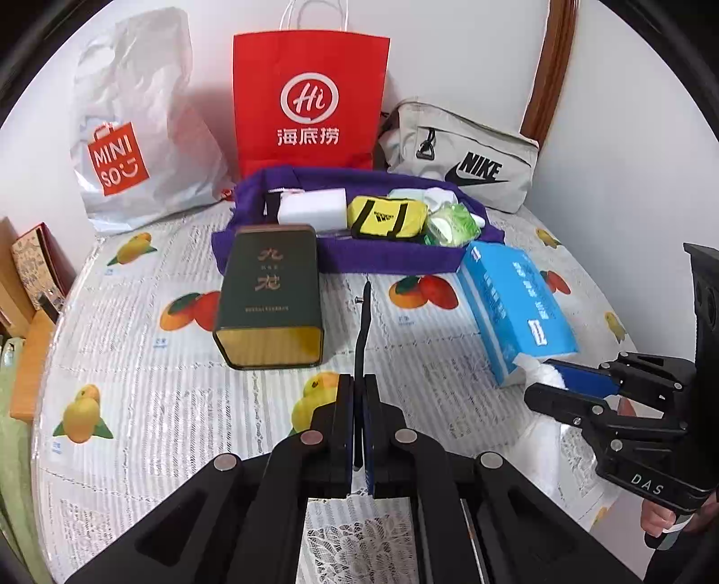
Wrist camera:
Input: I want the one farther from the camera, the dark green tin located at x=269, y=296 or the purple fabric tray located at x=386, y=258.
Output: purple fabric tray
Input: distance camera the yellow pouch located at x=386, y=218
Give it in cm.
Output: 33
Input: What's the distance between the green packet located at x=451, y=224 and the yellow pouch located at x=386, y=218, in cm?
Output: 9
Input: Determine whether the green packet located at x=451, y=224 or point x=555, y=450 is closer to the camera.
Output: point x=555, y=450
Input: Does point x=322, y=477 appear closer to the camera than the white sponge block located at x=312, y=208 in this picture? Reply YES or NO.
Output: YES
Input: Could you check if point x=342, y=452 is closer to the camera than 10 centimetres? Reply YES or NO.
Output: YES
